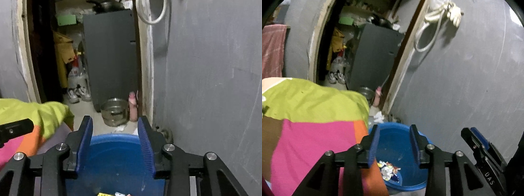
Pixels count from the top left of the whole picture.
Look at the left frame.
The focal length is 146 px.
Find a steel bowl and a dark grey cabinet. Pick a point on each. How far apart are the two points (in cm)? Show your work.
Steel bowl: at (114, 111), depth ≈ 107.8 cm
Dark grey cabinet: at (111, 56), depth ≈ 115.7 cm
Offset across the image ≈ 42.2 cm
Depth offset = 115.7 − 107.8 = 7.9 cm
Total distance = √(offset across the image² + depth offset²) = √(42.2² + 7.9²) = 42.9 cm
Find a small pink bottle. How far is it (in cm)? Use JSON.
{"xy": [132, 106], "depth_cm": 108.2}
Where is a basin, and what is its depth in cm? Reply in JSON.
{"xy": [114, 140], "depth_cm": 36.9}
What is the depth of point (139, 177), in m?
0.363
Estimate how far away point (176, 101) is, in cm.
75.9
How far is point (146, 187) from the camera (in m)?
0.344
